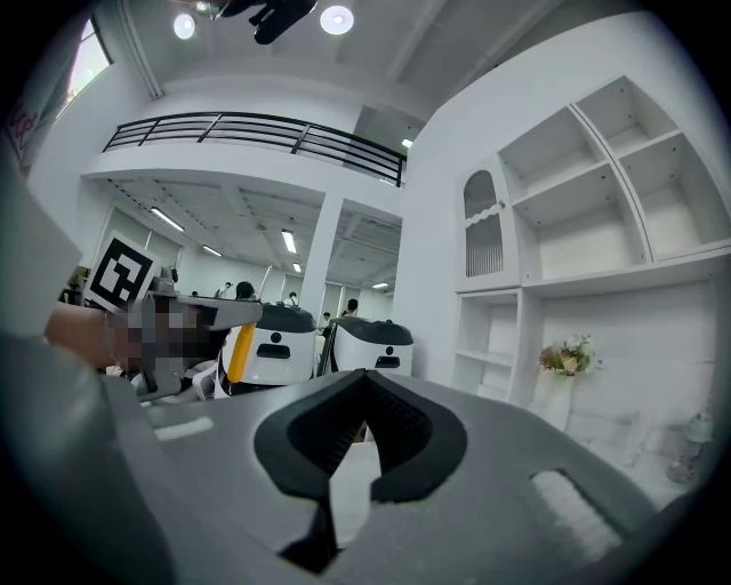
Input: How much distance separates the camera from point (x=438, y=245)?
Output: 1266 millimeters
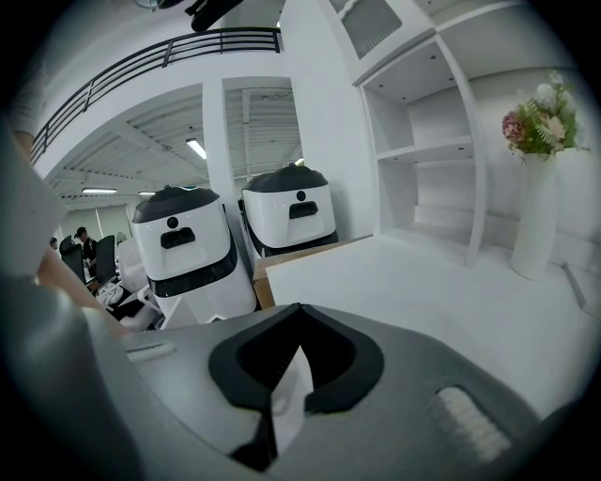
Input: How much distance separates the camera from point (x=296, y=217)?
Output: 731 millimeters
